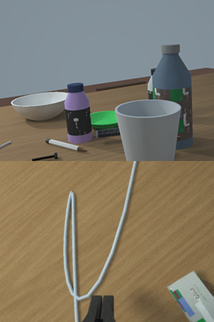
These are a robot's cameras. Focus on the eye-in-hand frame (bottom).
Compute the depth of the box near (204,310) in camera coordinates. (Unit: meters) 0.147 m.
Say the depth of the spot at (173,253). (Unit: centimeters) 18.7 cm.
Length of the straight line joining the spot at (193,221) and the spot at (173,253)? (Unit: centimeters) 4.4 cm.
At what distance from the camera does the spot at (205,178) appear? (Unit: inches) 7.9 in.
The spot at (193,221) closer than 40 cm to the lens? Yes.
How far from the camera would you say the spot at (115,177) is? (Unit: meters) 0.233 m.
